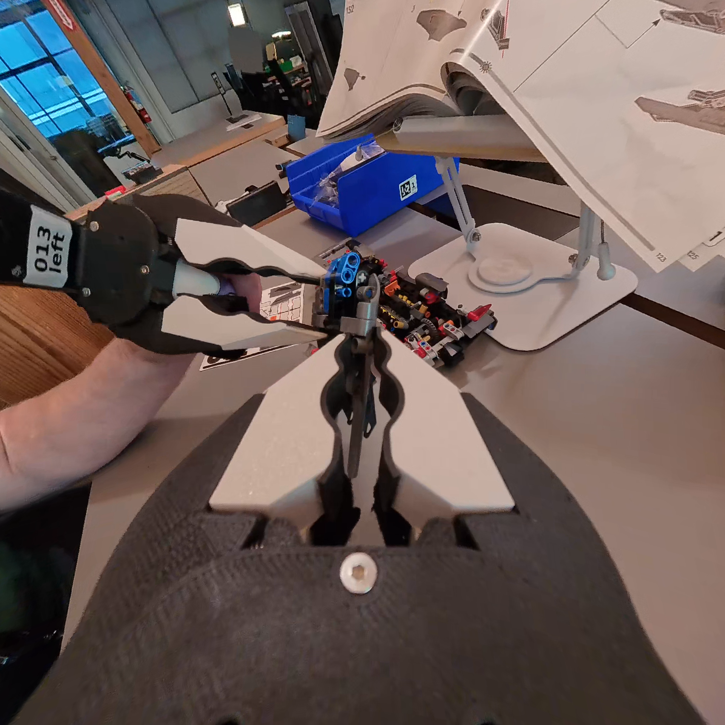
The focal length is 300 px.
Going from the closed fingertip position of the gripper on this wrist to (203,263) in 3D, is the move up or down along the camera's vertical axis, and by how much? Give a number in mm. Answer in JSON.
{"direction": "up", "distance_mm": 44}

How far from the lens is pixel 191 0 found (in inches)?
181.61

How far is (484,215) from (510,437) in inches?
20.01

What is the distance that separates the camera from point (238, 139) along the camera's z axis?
5.120 feet

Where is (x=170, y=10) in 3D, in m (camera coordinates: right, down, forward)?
(-2.885, -5.284, 4.569)

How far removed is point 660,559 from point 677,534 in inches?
0.81

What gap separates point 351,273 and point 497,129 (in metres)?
0.190

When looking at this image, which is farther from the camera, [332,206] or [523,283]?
[332,206]

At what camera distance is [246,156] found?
4.331 feet

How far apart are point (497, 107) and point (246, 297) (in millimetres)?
234

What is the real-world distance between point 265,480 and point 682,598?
0.818 feet

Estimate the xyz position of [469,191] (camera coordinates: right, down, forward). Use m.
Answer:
(0.195, -0.312, 0.555)

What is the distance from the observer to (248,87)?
433.8 centimetres

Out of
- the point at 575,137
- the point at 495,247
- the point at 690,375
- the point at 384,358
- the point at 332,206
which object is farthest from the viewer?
the point at 332,206

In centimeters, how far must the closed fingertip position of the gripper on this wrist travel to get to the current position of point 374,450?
15.8

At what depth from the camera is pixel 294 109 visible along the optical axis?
376.7cm

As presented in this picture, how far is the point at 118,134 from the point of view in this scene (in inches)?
175.94

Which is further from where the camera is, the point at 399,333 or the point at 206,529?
the point at 399,333

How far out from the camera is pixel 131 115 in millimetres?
3553

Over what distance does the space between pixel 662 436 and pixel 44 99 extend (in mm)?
7048

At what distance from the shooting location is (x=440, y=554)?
2.04 inches

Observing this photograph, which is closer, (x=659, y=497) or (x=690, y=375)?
(x=659, y=497)

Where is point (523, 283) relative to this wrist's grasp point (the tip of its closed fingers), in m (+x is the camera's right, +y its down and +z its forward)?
(0.187, -0.077, 0.202)

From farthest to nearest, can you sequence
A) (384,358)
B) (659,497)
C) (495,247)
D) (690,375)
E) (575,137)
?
(495,247)
(690,375)
(659,497)
(575,137)
(384,358)

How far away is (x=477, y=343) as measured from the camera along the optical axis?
1.069 feet

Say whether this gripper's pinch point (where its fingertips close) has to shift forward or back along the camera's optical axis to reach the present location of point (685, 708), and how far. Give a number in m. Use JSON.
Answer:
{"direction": "back", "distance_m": 0.112}

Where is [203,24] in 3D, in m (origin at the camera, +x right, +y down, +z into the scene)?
(-2.501, -5.314, 4.780)
